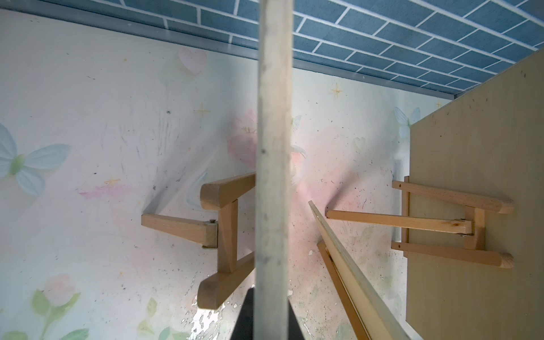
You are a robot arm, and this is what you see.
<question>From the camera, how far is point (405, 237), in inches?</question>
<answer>18.2 in</answer>
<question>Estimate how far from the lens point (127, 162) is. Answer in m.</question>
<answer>0.335 m</answer>
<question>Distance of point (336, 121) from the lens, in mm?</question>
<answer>478 mm</answer>
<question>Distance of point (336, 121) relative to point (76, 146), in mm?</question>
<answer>524 mm</answer>
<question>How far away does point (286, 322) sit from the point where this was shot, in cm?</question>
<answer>6.2 cm</answer>
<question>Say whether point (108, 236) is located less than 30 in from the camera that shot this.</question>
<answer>yes</answer>
